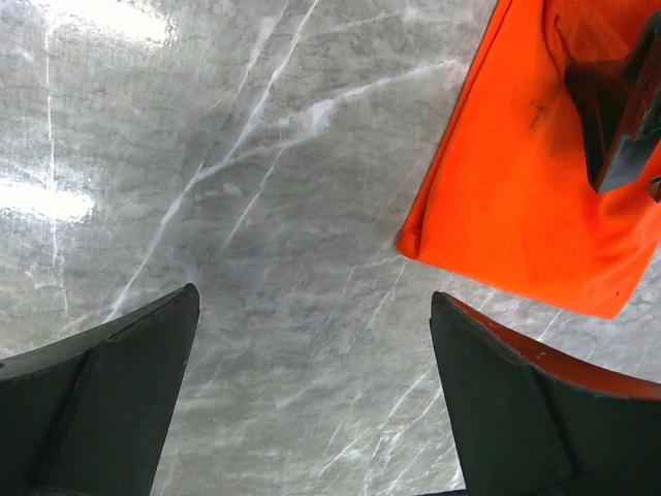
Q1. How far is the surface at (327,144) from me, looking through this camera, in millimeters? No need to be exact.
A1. It's about 204 millimetres away.

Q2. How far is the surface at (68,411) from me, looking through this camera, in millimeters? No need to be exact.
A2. It's about 77 millimetres away.

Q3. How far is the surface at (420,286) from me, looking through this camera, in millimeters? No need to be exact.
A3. It's about 259 millimetres away.

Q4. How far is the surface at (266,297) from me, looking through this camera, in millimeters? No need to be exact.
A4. It's about 221 millimetres away.

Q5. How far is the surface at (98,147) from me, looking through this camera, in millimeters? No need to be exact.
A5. It's about 168 millimetres away.

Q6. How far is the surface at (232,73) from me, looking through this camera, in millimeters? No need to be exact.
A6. It's about 177 millimetres away.

